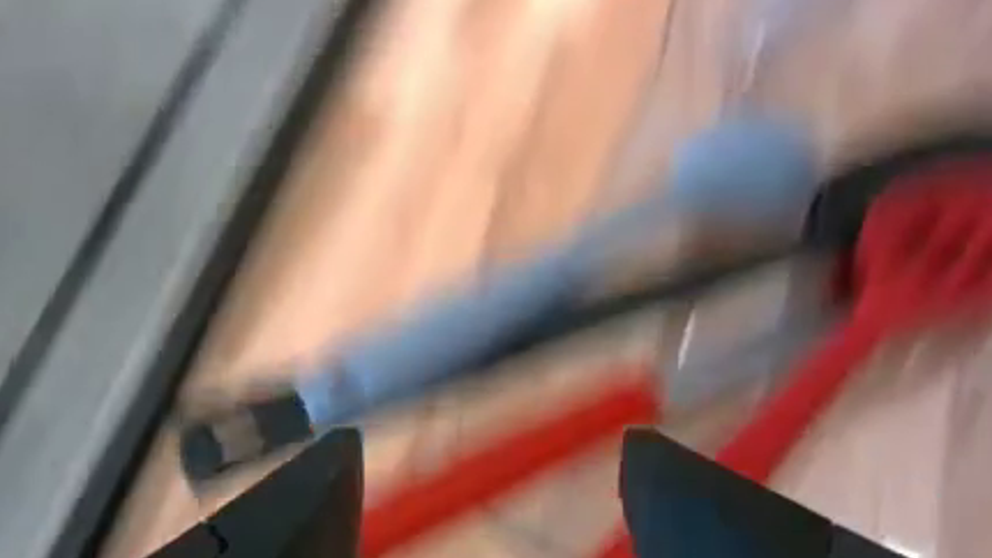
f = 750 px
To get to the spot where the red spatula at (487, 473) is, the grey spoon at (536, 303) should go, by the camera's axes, 1.9 cm to the left, 4.9 cm down and 3.9 cm back.
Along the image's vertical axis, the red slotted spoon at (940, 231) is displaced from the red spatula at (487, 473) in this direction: up.
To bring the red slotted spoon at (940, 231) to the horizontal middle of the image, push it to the left.
